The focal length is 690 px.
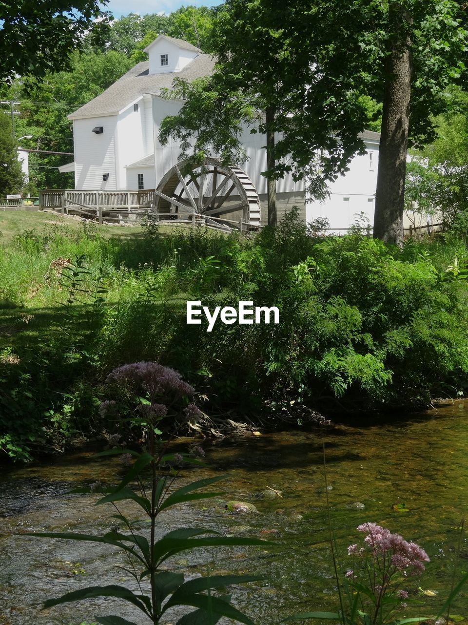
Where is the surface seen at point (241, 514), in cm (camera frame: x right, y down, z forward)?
(6, 160, 543)

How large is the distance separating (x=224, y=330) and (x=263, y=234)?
278 centimetres

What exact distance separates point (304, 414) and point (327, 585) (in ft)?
15.7

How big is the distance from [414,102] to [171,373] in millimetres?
13498

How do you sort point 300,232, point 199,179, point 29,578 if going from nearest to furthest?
point 29,578, point 300,232, point 199,179

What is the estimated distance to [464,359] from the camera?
29.5 ft

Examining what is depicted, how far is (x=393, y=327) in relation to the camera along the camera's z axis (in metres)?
8.82

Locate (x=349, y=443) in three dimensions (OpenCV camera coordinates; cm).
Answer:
(130, 147, 773)

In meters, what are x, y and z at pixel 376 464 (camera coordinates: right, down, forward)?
(1.42, 1.51, 6.83)

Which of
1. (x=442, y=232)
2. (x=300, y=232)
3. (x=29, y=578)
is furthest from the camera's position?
(x=442, y=232)

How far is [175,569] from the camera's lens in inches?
169

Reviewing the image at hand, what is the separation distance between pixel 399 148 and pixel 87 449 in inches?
343

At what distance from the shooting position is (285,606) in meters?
3.79

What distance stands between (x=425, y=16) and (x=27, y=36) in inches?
284

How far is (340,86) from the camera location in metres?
13.2

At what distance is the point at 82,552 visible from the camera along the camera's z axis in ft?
15.4

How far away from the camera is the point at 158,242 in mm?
16516

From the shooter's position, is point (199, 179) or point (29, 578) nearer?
point (29, 578)

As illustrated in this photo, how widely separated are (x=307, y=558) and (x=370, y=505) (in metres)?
1.23

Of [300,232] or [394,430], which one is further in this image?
[300,232]

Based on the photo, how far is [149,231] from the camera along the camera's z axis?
16.5 metres

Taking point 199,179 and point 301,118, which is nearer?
point 301,118

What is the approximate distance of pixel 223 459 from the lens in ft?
23.6
